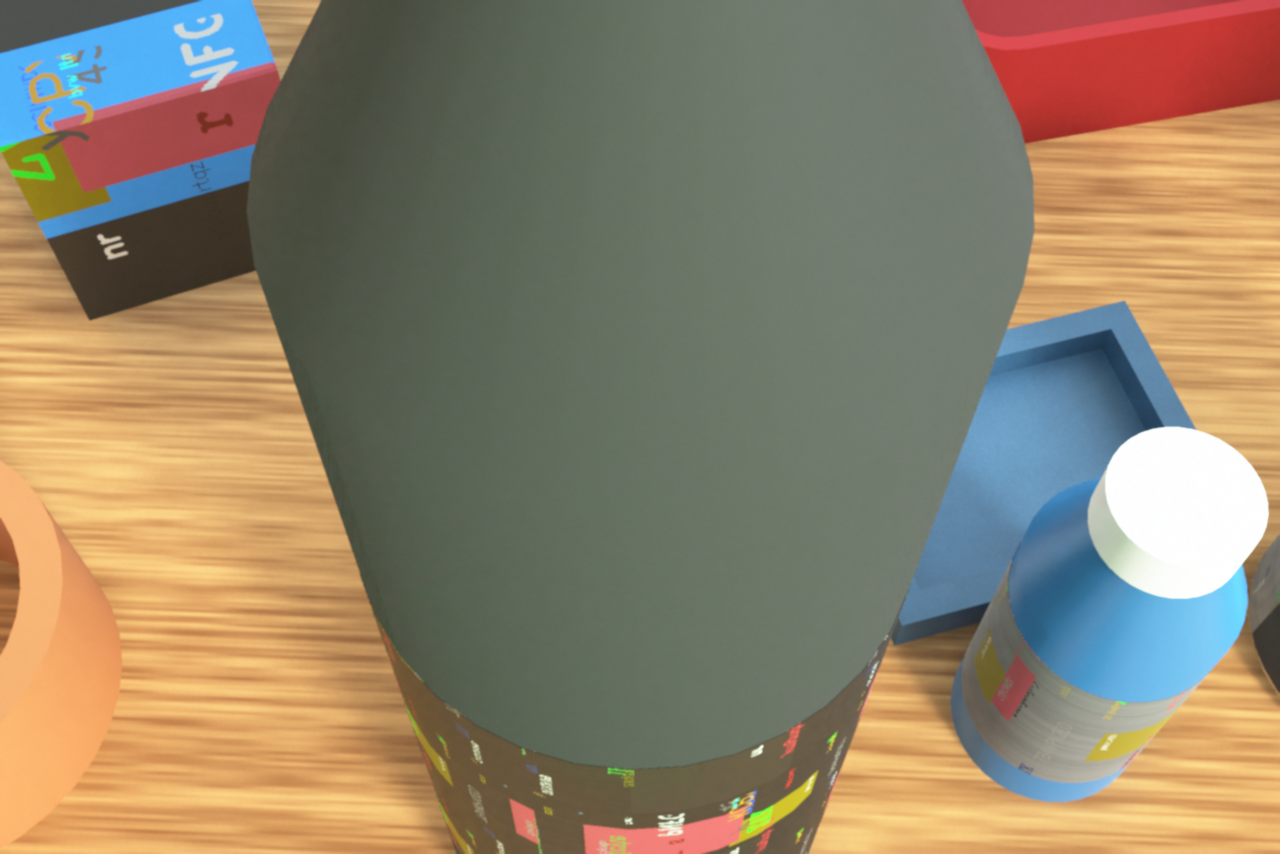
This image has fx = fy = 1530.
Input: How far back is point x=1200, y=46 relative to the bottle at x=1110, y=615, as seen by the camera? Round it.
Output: 6 in
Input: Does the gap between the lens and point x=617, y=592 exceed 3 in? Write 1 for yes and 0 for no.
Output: 1
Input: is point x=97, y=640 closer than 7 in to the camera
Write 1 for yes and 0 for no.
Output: 0
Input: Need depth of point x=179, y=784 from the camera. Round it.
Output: 15 in
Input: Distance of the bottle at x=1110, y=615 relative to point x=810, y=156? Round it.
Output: 8 in
